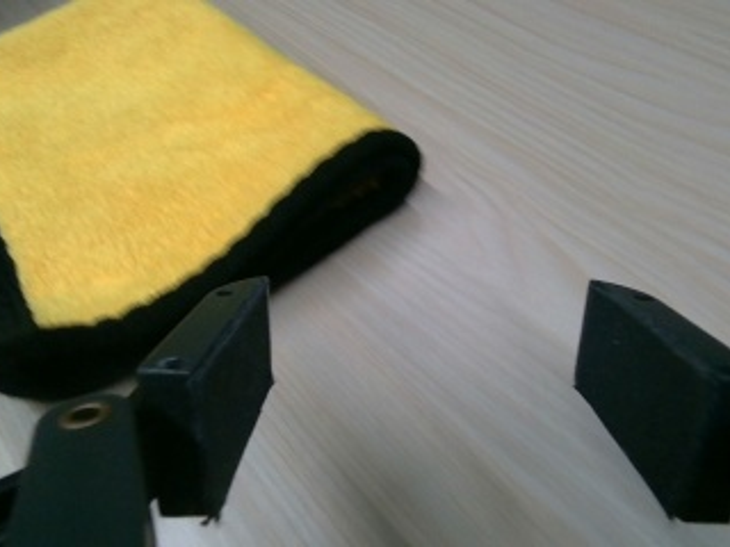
Input: Please tell me whether the cloth located at (124, 160) or the point at (712, 304) is farther from the camera. If something is missing from the image, reply 'None'.
Output: The cloth located at (124, 160).
